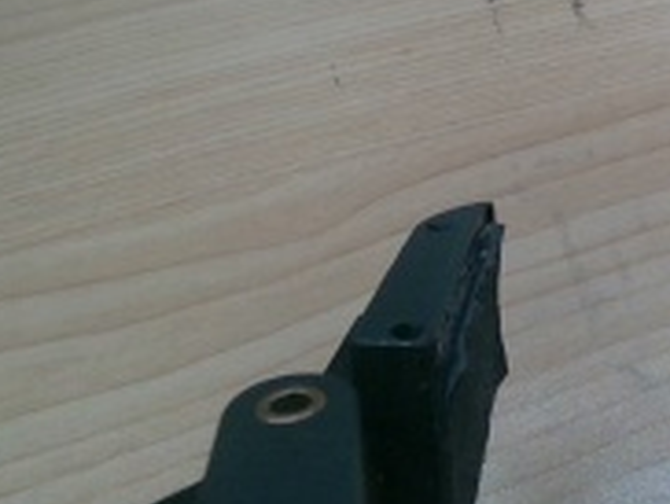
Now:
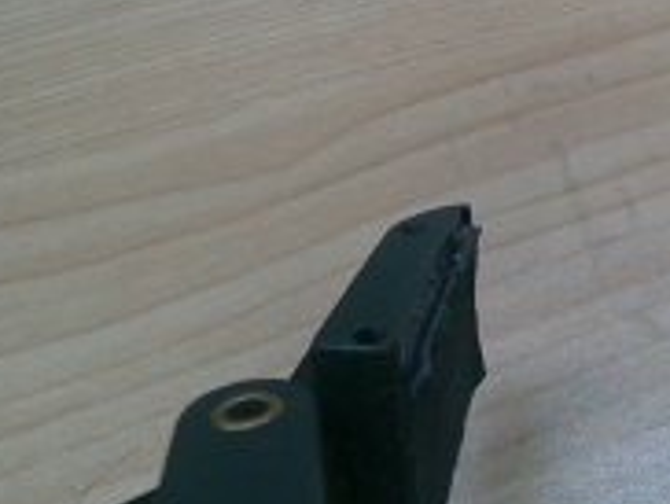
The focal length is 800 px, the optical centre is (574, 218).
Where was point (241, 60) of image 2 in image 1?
[279, 139]
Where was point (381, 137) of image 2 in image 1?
[402, 208]
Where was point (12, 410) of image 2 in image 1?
[74, 450]
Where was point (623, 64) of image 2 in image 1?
[619, 141]
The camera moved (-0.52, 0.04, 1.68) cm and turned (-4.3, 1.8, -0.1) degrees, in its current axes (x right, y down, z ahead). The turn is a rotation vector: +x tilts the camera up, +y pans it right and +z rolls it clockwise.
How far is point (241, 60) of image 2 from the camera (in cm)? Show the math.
In image 1: (279, 139)
Lens distortion: small
Corrected for the turn = (279, 139) rotated by (4.3, -1.8, 0.1) degrees = (247, 76)
Parallax in y = 76 - 60 = 16 px
Pixels from centre = 76 - 218 = -142 px
Depth = (focal length * move down - pixels from centre * move ahead) / parallax = (800 * 0.04 - (-142) * 1.68) / 16 = (32 - (-238.56)) / 16 = 270.56 / 16 = 16.9 cm
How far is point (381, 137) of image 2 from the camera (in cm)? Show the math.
In image 1: (402, 208)
Lens distortion: small
Corrected for the turn = (402, 208) rotated by (4.3, -1.8, 0.1) degrees = (375, 147)
Parallax in y = 147 - 137 = 10 px
Pixels from centre = 147 - 218 = -71 px
Depth = (focal length * move down - pixels from centre * move ahead) / parallax = (800 * 0.04 - (-71) * 1.68) / 10 = (32 - (-119.28)) / 10 = 151.28 / 10 = 15.1 cm
